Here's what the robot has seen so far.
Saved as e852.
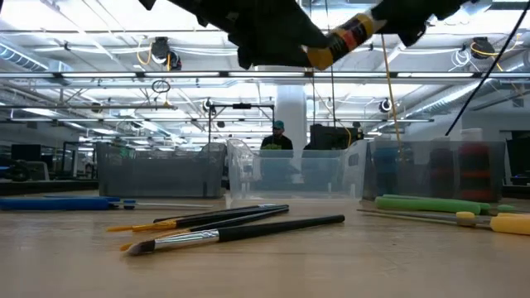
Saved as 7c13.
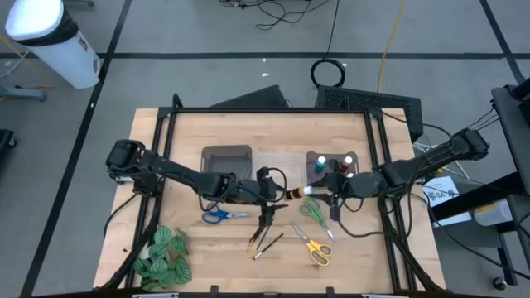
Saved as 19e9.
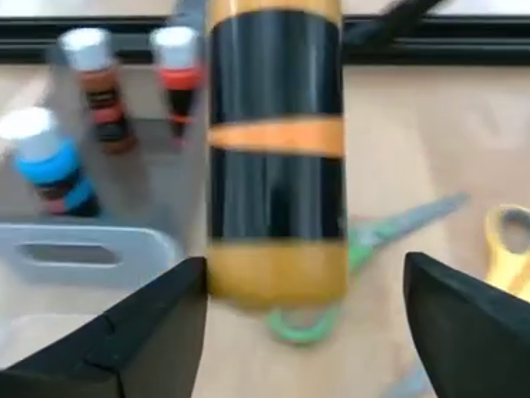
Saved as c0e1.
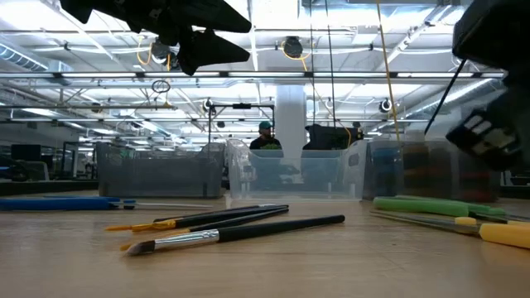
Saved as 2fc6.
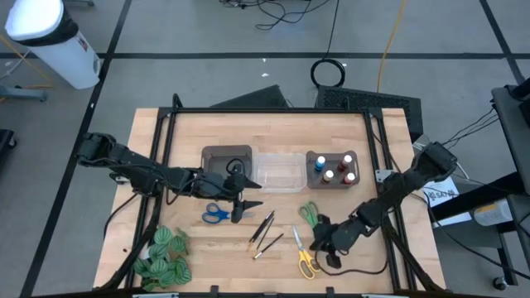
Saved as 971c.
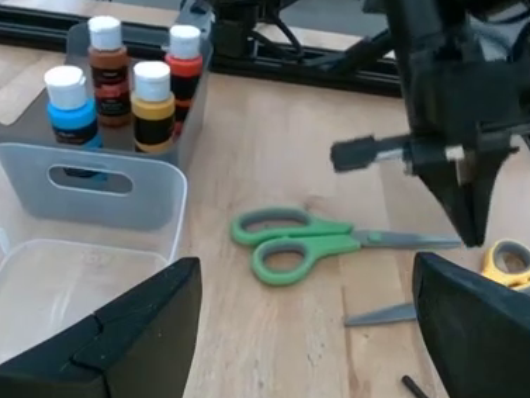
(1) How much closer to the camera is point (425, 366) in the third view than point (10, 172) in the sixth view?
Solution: 21.9 cm.
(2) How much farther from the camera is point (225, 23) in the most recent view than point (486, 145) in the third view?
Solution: 17.7 cm.
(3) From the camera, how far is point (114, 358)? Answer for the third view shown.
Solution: Around 6.1 cm.
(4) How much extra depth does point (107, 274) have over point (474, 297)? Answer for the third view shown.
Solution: Around 21.3 cm.
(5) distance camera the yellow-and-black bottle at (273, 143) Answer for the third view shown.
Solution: Around 9.9 cm.
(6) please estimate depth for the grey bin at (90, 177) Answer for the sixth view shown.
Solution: Around 31.4 cm.
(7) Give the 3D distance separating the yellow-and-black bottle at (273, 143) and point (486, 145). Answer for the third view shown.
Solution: Around 31.5 cm.
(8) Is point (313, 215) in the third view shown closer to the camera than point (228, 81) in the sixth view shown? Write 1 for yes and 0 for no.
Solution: 1
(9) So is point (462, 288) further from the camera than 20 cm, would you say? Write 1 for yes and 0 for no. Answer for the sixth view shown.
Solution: 0
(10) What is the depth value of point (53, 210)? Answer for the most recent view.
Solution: Around 34.3 cm.
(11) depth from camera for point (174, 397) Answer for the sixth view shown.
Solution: Around 8.7 cm.
